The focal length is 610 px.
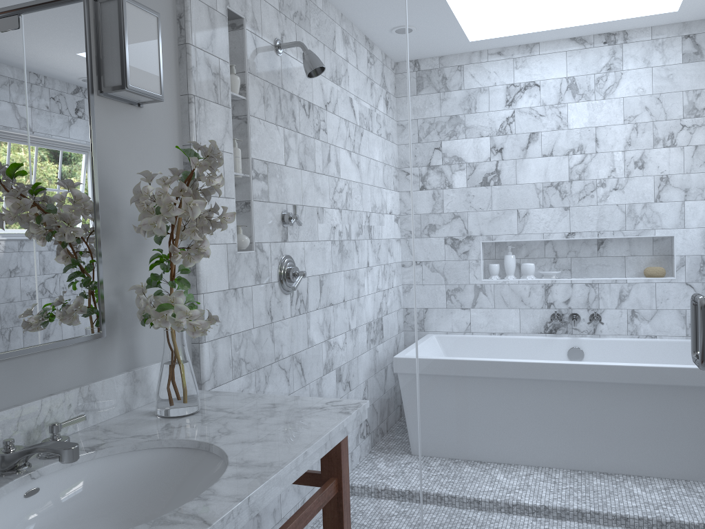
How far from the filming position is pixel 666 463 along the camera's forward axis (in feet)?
13.7

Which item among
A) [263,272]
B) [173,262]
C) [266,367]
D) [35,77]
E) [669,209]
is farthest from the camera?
[669,209]

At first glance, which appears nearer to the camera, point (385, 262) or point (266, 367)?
point (266, 367)

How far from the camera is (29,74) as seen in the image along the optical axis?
1.41 m

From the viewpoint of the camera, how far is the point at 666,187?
552 cm

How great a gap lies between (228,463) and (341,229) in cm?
436

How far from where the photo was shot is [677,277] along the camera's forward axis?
523cm

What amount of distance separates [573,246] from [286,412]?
4.64m

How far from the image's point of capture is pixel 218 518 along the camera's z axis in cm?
102

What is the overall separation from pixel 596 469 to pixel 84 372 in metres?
3.80

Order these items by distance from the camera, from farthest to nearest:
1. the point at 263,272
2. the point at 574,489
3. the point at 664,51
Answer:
the point at 664,51 → the point at 263,272 → the point at 574,489

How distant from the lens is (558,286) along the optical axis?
5.50 metres

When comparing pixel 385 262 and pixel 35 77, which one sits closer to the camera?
pixel 35 77

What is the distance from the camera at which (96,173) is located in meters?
1.59

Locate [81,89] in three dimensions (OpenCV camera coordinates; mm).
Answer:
(-690, -446, 1555)

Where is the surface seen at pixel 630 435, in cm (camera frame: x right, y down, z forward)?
(195, 120, 428)

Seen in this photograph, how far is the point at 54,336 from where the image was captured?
1460 millimetres

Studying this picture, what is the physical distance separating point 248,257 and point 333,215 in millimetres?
963

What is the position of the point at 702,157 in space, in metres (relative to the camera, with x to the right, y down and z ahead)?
(3.16, -0.97, 5.51)

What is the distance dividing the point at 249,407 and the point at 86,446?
17.3 inches

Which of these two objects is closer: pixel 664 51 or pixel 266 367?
pixel 266 367

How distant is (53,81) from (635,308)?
4.97m

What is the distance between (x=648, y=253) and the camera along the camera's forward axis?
545 centimetres
